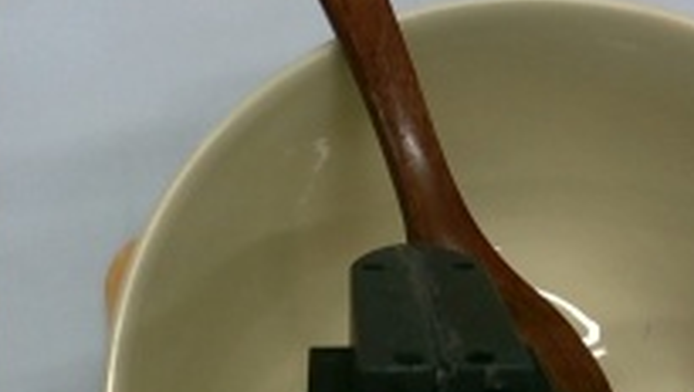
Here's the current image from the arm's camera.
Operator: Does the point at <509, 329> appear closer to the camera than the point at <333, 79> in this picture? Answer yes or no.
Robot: yes
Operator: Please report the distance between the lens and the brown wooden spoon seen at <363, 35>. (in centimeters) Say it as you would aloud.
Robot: eleven centimetres
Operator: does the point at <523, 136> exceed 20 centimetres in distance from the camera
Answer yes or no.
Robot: no
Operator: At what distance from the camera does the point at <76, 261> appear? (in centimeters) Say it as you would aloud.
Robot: eighteen centimetres
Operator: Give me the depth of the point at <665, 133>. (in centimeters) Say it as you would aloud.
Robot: thirteen centimetres
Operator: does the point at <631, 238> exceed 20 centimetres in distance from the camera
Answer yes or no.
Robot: no
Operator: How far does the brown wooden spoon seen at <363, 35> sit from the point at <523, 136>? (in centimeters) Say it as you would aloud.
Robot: four centimetres
